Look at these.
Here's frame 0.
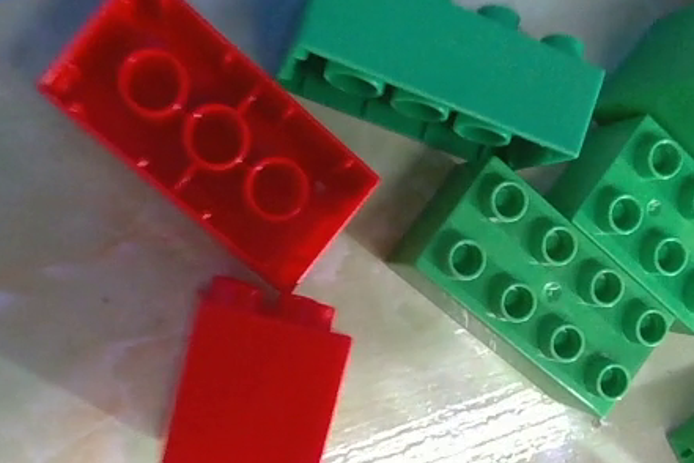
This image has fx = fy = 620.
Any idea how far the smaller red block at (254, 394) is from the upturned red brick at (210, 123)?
The Euclidean distance from the smaller red block at (254, 394) to the upturned red brick at (210, 123) measures 0.055 m.
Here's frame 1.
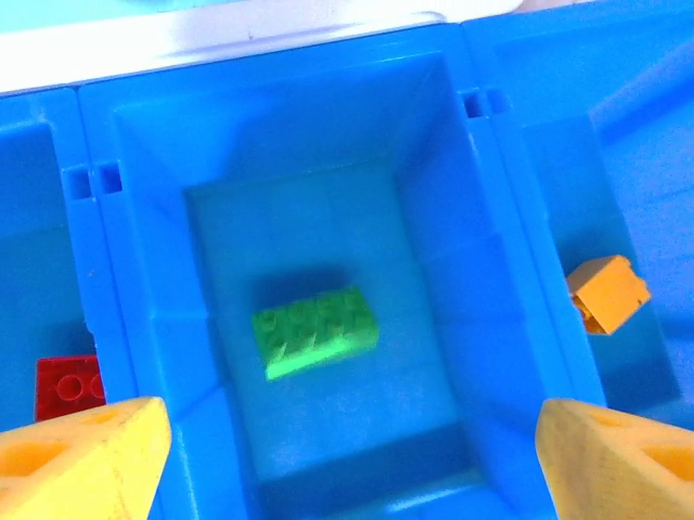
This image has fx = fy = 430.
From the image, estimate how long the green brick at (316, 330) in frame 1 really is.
In the real world, the longest dimension of the green brick at (316, 330) in frame 1 is about 0.064 m.
